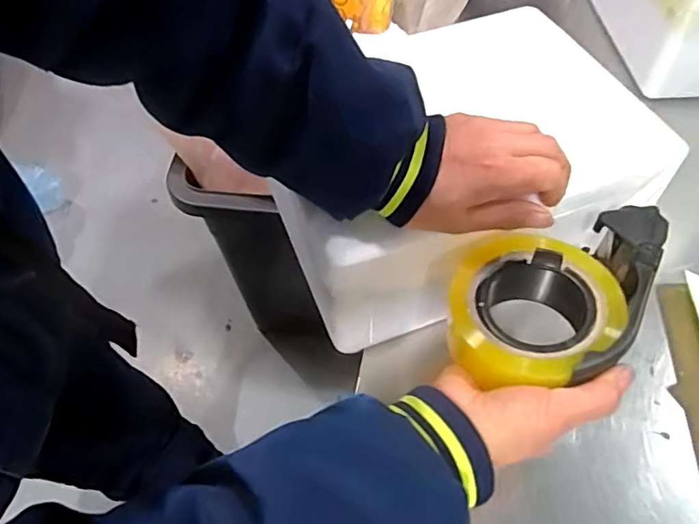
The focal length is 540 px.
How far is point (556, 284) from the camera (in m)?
0.342
